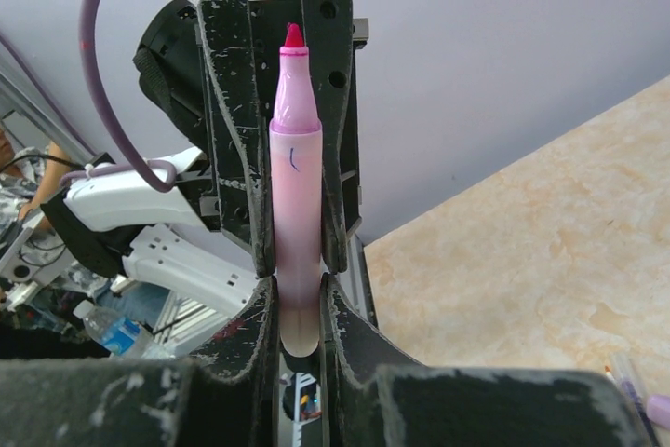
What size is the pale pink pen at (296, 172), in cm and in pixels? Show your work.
True size: about 10.0 cm
Endpoints: (296, 25), (296, 356)
Size in pixels = 356 - 25 = 331 px
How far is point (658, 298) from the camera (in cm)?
38.0
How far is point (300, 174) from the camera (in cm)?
11.0
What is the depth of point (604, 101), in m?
0.650
